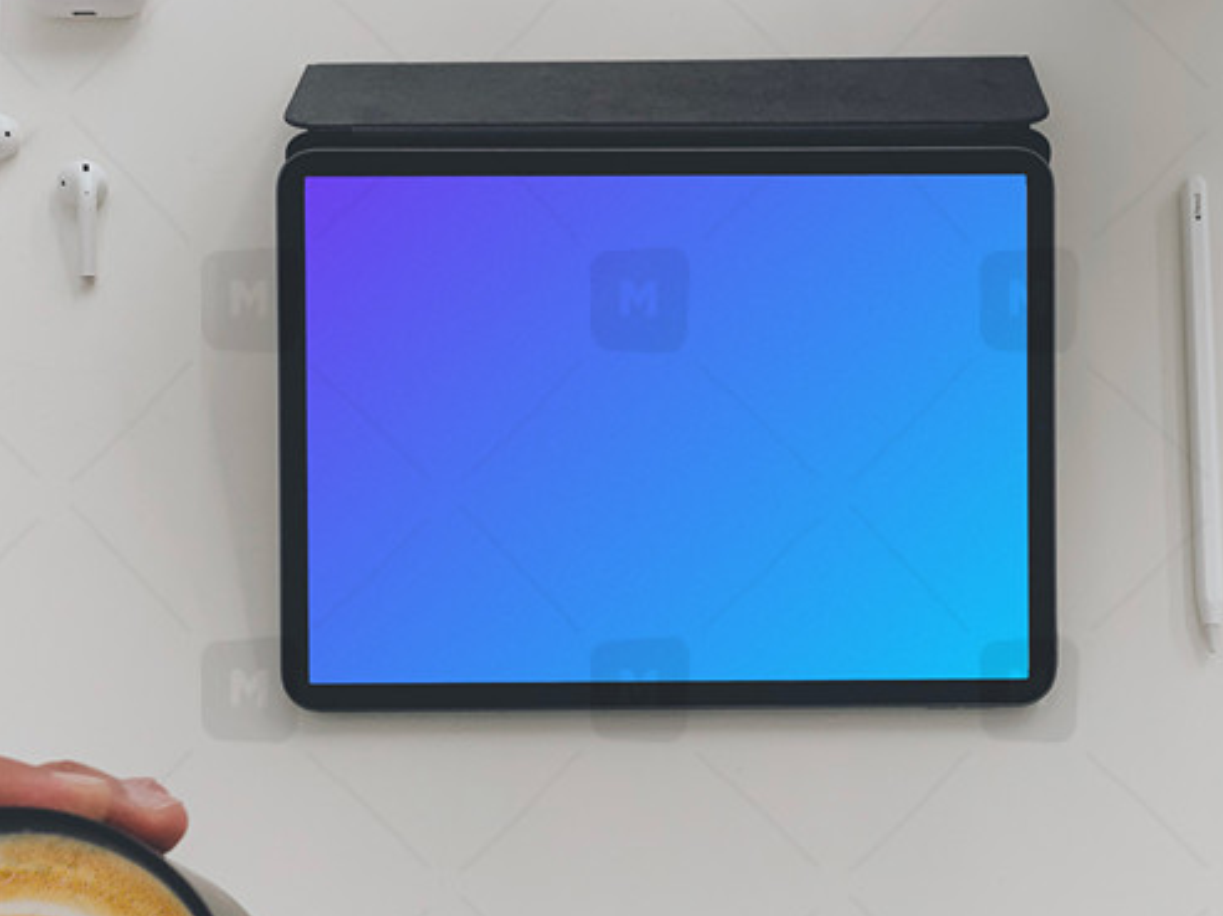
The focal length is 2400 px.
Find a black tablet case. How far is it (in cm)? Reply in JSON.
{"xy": [680, 103], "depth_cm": 82.6}
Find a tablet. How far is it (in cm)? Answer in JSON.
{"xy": [666, 428], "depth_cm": 81.2}
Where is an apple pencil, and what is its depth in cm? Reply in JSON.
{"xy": [1204, 418], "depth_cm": 84.5}
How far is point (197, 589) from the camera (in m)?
0.85
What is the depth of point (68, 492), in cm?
85.3
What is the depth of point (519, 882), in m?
0.83
